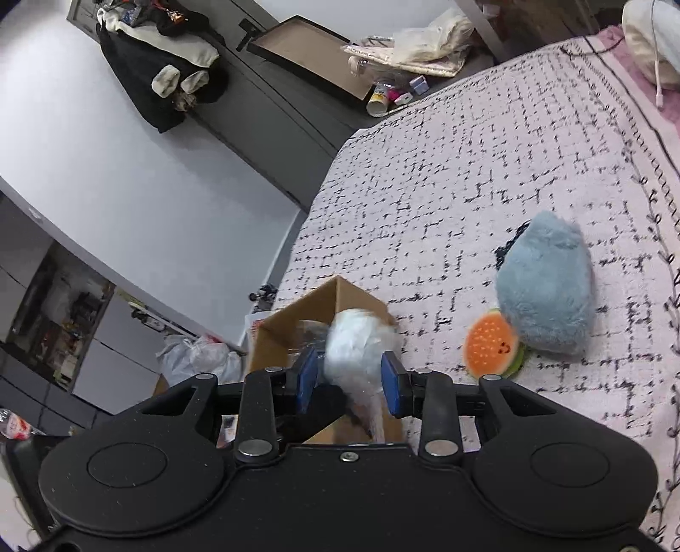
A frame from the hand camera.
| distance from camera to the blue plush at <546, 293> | 17.4 cm |
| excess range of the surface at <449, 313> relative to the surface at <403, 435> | 4.2 cm |
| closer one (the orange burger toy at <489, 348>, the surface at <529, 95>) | the orange burger toy at <489, 348> |
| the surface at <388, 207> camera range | 49.0 cm |
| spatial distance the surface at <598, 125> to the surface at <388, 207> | 33.9 cm |
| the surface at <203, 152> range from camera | 143.5 cm |
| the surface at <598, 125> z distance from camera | 26.1 cm |
